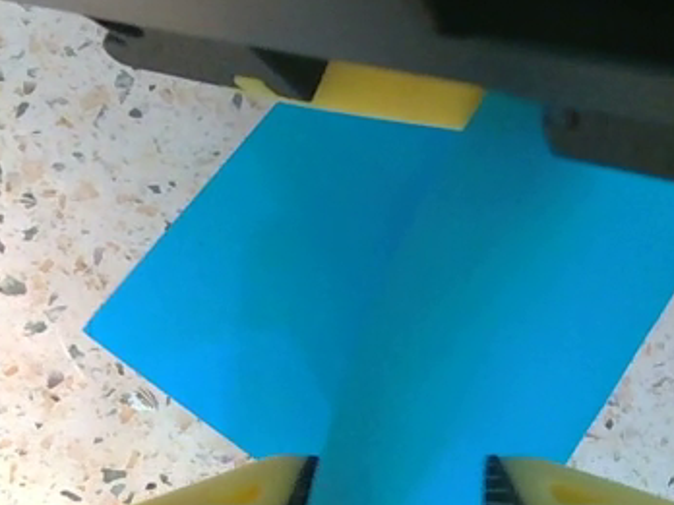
how far is it the spot at pixel (x=41, y=422) to the spot at pixel (x=181, y=415)
A) 0.004 metres
B) 0.013 metres
C) 0.007 metres
D) 0.024 metres
Answer: D) 0.024 metres
Checking: how far is the spot at pixel (x=136, y=480) from my camera right now?
A) 0.228 metres
B) 0.142 metres
C) 0.365 metres
Answer: B) 0.142 metres
the camera and the spot at pixel (x=318, y=144) less than 0.066 metres apart?
A) No
B) Yes
Answer: A) No
How far is the spot at pixel (x=415, y=165) from where the picture was taken?
A) 0.154 metres
B) 0.085 metres
Answer: A) 0.154 metres
distance from camera to the spot at pixel (x=181, y=415)?
A) 0.250 metres
B) 0.752 metres
C) 0.433 metres
D) 0.144 metres
Answer: D) 0.144 metres
So how far away from us is the spot at pixel (x=107, y=374) in this picture?
A) 0.070 metres
B) 0.035 metres
C) 0.284 metres
D) 0.141 metres
Answer: D) 0.141 metres
